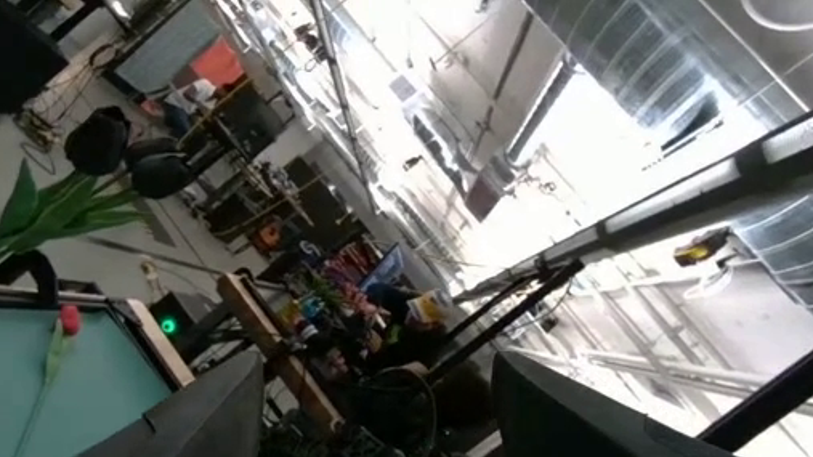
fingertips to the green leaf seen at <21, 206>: 0.332 m
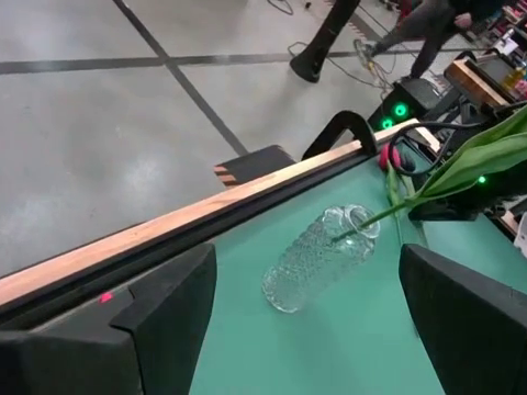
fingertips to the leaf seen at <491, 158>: 0.120 m
